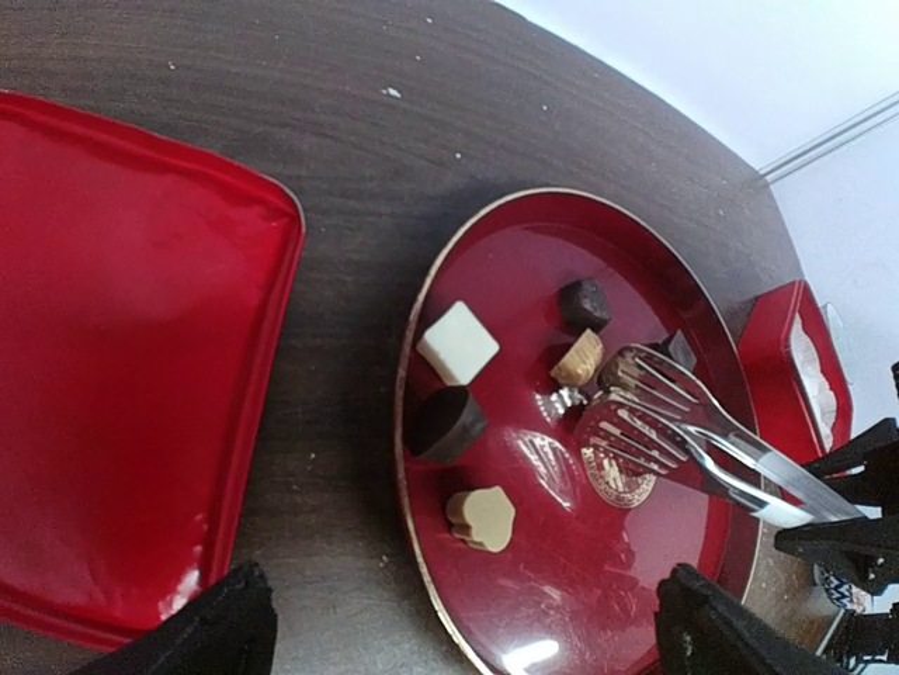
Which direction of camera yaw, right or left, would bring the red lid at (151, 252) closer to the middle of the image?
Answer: Left.
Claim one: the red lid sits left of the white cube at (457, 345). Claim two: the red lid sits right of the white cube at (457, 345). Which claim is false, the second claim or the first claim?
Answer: The second claim.
